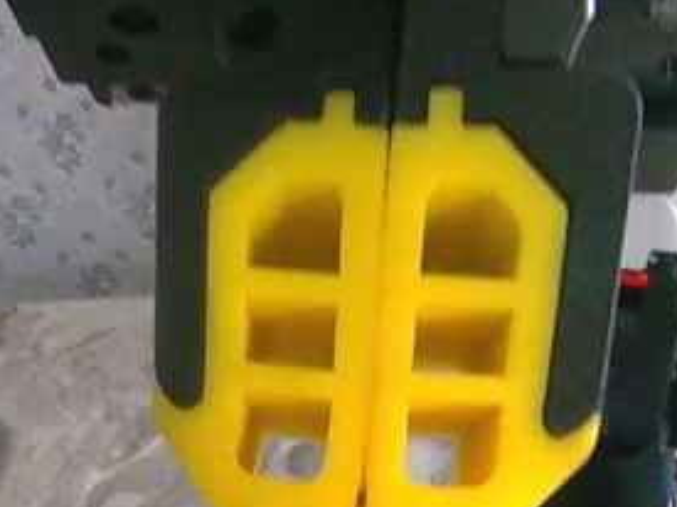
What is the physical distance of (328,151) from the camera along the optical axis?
0.111 meters

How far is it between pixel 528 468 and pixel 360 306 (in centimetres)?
2.6

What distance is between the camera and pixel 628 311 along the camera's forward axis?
38.7 centimetres

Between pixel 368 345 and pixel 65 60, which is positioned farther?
pixel 65 60

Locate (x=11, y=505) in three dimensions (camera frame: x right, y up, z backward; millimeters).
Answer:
(-186, -143, -521)

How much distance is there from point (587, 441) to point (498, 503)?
12 millimetres

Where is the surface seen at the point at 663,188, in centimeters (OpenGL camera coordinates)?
(5.2, 1.0, -16.8)

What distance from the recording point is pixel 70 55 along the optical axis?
138 mm

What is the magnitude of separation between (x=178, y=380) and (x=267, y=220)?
0.021 m

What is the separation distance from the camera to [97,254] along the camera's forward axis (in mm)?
800

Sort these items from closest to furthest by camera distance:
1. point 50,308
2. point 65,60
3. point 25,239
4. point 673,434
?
point 65,60
point 673,434
point 50,308
point 25,239

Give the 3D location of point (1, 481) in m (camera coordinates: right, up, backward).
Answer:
(-0.199, -0.134, -0.542)

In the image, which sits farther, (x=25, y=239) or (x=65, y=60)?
(x=25, y=239)

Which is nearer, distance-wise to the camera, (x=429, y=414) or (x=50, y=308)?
(x=429, y=414)

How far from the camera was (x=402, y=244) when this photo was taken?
11.1 cm

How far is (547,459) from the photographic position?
0.112m

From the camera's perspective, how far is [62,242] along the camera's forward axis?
79.8 cm

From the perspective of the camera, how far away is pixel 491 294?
11.1 centimetres

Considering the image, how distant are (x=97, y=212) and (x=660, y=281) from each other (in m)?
0.511

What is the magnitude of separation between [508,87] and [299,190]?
0.025m

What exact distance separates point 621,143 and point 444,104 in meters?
0.019

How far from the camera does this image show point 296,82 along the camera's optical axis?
0.113 metres

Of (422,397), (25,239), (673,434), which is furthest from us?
(25,239)
